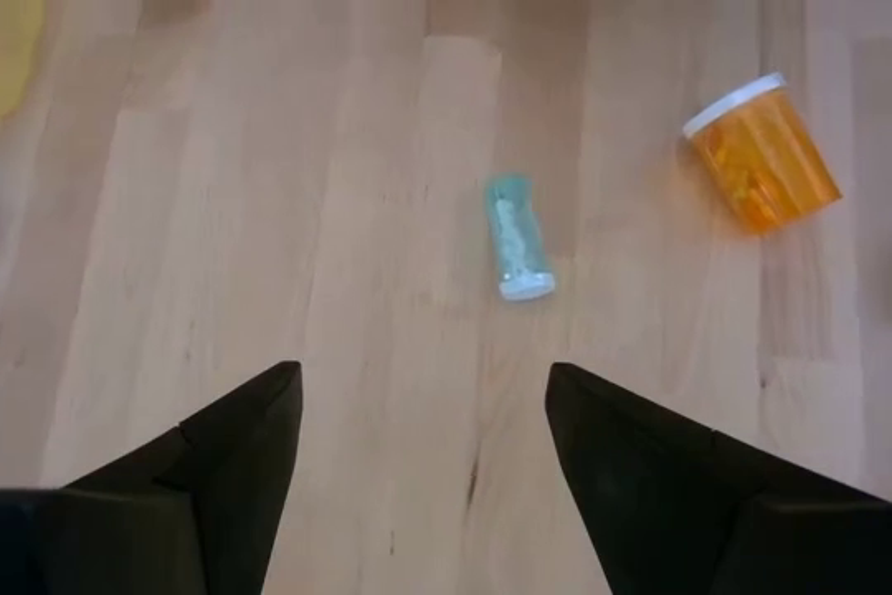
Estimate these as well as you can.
How far left or right of the fingertips is the teal bottle near column 517, row 240? Tell me briefly. Around 6.4 cm to the right.
